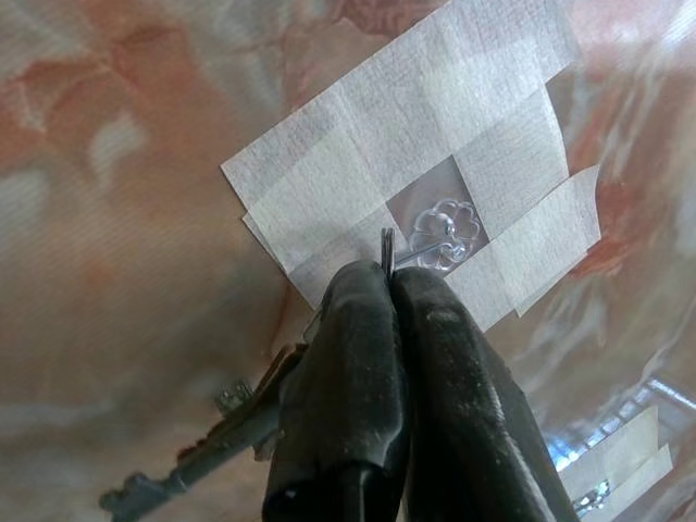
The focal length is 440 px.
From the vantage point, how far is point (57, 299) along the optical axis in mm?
103

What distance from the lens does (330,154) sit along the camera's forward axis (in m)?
0.113

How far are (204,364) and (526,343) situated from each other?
0.121 meters

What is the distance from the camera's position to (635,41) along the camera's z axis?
13.5 cm

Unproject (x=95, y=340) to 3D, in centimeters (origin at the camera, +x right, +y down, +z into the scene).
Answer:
(-6.3, 2.1, 11.0)

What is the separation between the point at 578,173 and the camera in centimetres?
14.8

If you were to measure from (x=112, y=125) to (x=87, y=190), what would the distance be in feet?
0.051

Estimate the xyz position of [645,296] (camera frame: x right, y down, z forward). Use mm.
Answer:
(130, 18, 190)

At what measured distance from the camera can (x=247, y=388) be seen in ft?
0.435

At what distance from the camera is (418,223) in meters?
0.132

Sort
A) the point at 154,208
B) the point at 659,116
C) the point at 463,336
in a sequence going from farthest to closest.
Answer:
1. the point at 659,116
2. the point at 154,208
3. the point at 463,336

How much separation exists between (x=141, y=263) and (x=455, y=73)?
0.094 m

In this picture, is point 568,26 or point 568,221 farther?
point 568,221

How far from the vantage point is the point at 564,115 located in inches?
5.40

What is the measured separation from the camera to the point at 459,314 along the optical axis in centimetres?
7.0

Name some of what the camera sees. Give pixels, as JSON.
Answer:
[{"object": "clear plastic hook", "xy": [442, 234]}, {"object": "thin key ring", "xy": [385, 245]}]

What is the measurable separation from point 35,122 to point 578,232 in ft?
0.545

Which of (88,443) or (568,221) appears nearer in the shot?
(88,443)
